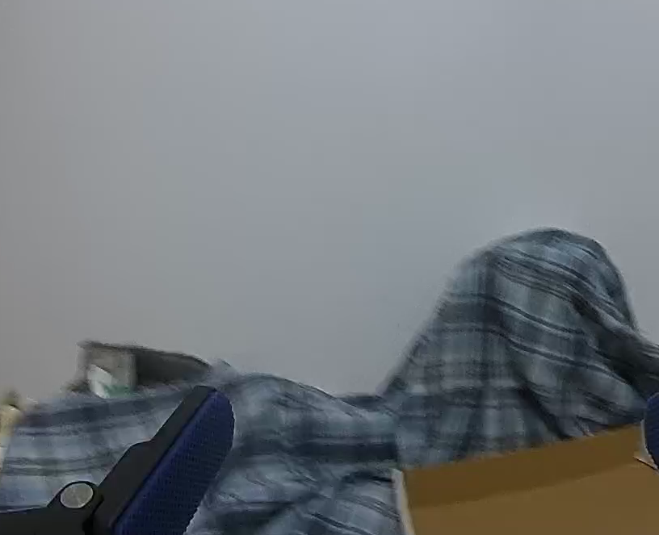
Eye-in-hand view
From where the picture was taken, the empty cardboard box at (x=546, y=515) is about 33.2 cm away.
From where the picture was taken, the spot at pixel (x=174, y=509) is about 8.4 cm away.
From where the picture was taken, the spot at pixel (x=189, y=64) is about 63.2 cm away.
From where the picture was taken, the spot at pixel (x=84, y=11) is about 66.2 cm away.
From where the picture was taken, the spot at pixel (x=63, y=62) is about 66.9 cm away.
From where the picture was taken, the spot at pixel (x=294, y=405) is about 46.6 cm away.
